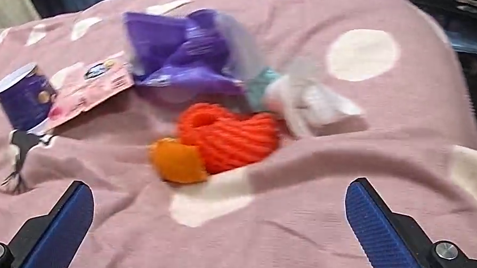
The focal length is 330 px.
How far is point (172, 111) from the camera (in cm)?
33.3
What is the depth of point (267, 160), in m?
0.21
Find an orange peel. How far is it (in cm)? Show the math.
Location: (178, 160)
Edge pixels: (168, 137), (184, 184)
Size in pixels = sqrt((184 - 168)**2 + (184 - 137)**2) = 50 px
Real size ~ 3.9 cm
Distance from the camera = focal length * real size / size in pixels = 330 * 3.9 / 50 = 25.7 cm
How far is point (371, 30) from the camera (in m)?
0.29
